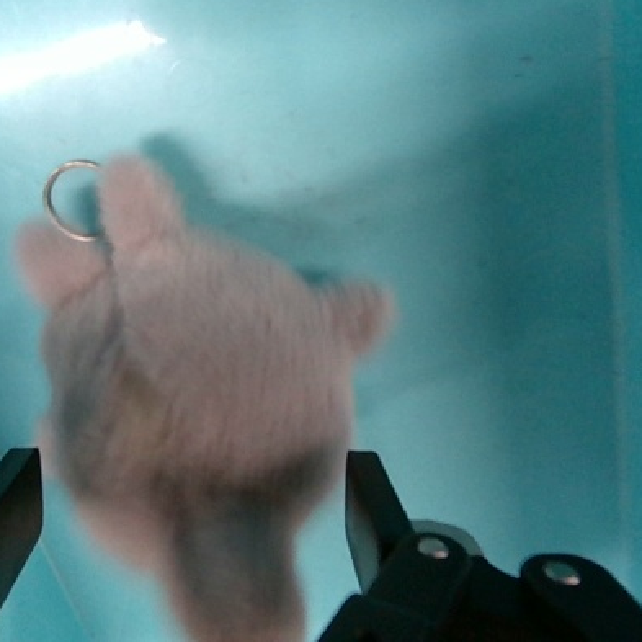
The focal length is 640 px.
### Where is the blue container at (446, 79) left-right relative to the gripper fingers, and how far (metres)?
0.069 to the right

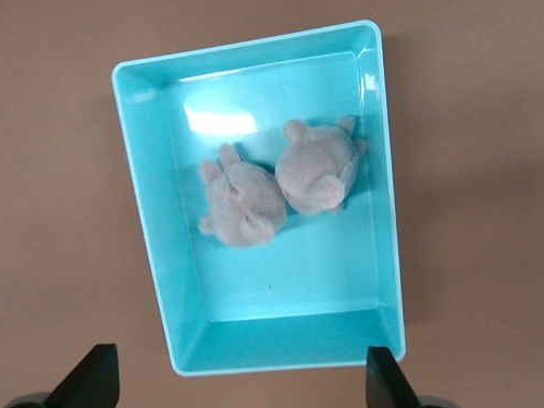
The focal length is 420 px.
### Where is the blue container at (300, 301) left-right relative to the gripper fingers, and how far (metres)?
0.049 to the right

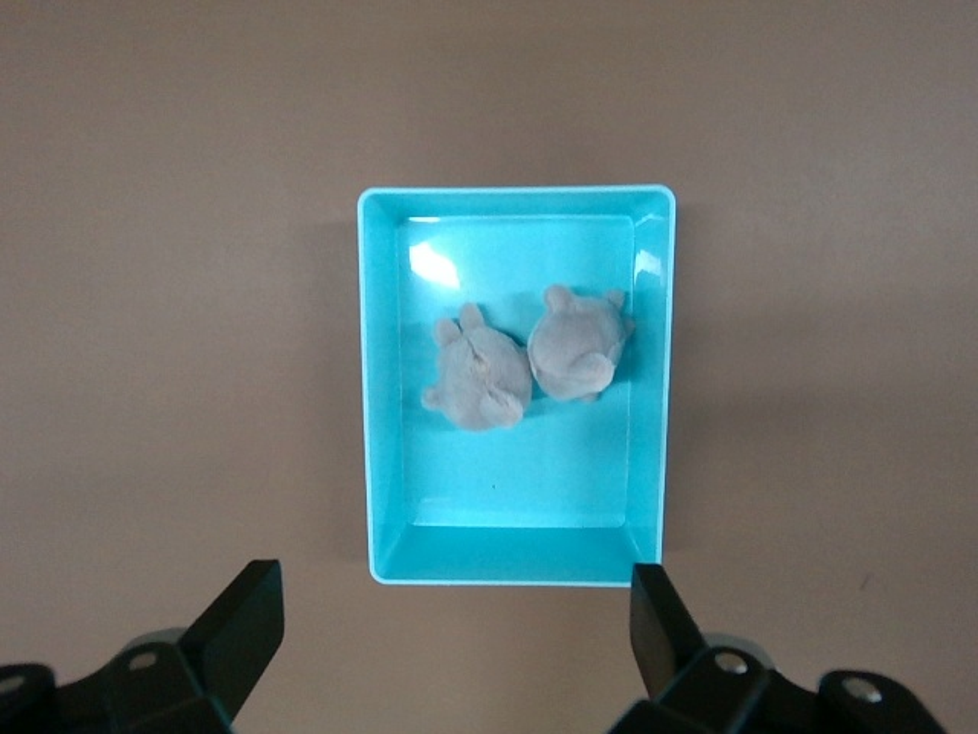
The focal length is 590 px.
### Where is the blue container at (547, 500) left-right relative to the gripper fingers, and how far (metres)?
0.063 to the right

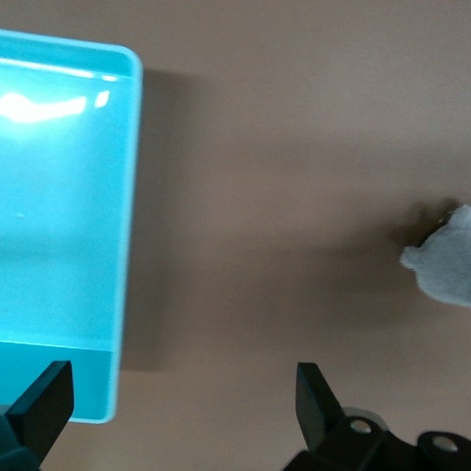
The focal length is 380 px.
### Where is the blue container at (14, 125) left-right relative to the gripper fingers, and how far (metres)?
0.176 to the left

